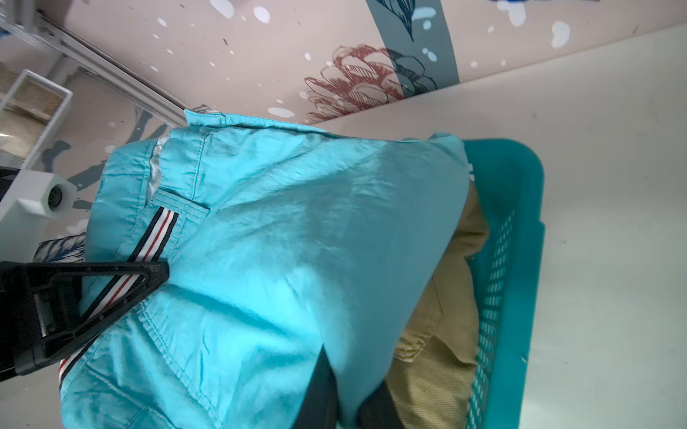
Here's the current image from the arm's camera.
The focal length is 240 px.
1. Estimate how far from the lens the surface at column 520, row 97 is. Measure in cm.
Approximately 30.8 cm
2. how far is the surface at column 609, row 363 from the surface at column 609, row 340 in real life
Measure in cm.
Approximately 1.6 cm
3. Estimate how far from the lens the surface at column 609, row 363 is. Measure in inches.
Approximately 7.6 in
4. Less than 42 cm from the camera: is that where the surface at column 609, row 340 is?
Yes
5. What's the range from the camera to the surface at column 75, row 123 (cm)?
Approximately 48.0 cm
